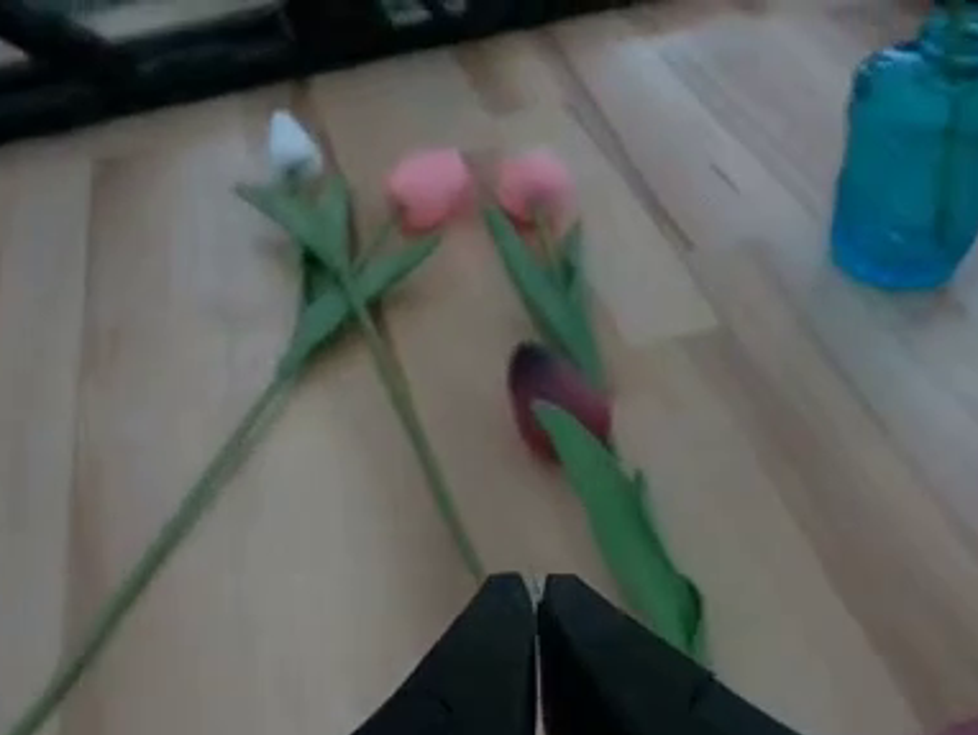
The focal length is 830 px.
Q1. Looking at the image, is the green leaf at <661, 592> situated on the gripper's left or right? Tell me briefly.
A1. Should be right.

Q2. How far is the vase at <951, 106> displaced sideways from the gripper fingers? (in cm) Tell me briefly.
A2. Roughly 16.5 centimeters to the right.

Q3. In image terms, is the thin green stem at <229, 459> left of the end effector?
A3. Yes

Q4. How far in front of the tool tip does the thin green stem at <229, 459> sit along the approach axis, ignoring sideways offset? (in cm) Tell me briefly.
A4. 20.6 centimeters in the pointing direction.

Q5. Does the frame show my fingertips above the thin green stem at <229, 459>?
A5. No.

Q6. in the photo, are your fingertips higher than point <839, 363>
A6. No.

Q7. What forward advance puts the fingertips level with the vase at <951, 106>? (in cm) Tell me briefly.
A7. 22.4 centimeters or so.

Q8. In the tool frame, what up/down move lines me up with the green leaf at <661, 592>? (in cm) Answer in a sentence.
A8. Go 7.0 centimeters down.

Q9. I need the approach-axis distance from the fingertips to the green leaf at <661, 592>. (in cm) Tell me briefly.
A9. The green leaf at <661, 592>: 12.8 centimeters.

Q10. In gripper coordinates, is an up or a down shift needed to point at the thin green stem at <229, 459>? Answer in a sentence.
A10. The gripper should go down.

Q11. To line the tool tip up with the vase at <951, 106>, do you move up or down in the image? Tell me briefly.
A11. Needs to go up.

